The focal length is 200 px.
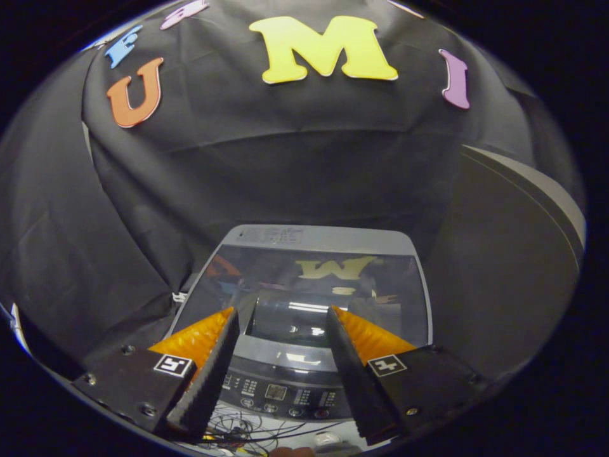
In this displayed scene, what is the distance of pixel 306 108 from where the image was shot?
43.3cm

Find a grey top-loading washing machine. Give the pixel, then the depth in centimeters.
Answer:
(318, 240), 31.2 centimeters

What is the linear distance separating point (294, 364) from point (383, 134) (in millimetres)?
580

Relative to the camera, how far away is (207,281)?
0.280m

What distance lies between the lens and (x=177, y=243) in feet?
2.594

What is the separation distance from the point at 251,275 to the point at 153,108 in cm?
67.4

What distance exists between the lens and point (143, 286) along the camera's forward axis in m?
0.742

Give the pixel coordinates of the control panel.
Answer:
[280, 390]

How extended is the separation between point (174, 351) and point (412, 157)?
0.644 metres

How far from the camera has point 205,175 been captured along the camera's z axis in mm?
567

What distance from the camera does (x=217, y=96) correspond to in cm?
40.6

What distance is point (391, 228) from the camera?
2.114 feet

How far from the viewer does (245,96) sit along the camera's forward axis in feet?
1.346

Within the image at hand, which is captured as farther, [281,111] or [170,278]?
[170,278]

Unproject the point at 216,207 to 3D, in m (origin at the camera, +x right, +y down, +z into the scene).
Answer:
(-0.295, -0.080, 0.637)

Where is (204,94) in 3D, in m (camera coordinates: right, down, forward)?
(-0.267, -0.438, 0.396)

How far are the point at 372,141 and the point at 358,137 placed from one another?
41mm

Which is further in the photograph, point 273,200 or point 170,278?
point 170,278
